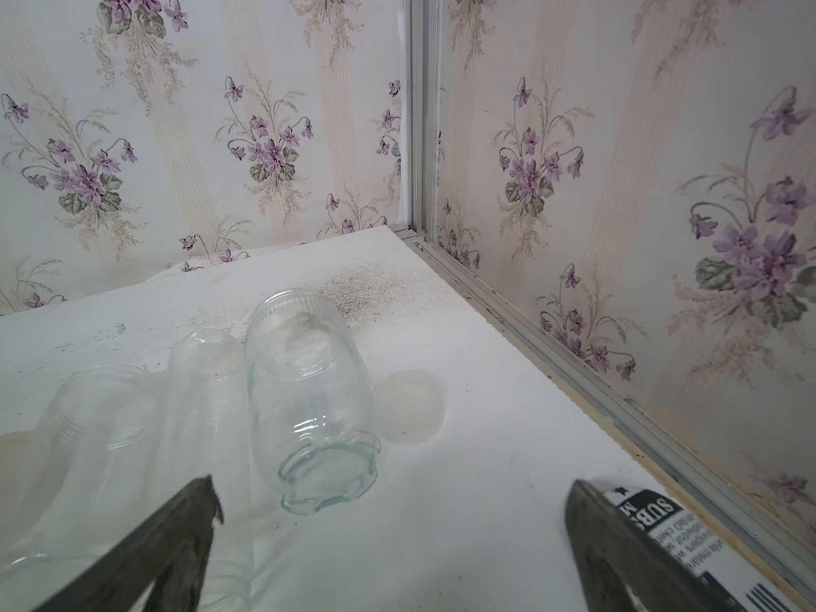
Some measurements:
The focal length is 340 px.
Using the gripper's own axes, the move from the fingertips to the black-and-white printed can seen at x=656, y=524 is 5.1in to the right, 3.0in down and 1.7in forward.
